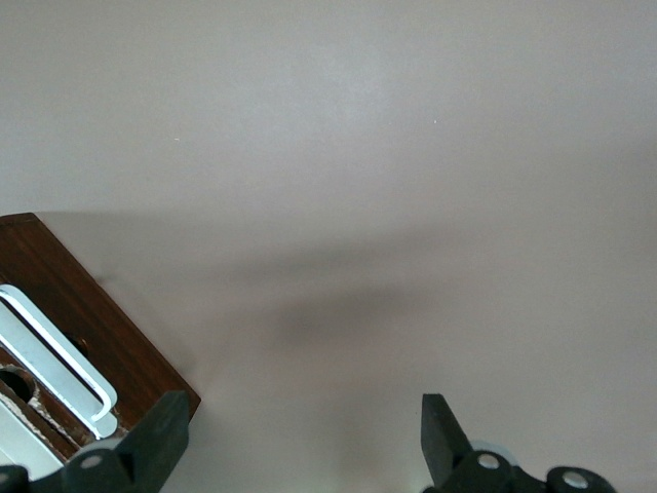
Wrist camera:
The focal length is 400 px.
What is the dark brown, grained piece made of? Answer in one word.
wood
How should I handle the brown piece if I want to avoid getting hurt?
gently, avoiding its rough, chipped parts
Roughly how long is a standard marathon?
about 42 kilometres
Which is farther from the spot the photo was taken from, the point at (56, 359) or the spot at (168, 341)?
The spot at (168, 341).
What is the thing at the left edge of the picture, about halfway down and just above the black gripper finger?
dark brown wooden piece with white metal strip
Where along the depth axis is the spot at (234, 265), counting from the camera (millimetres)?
553 mm.
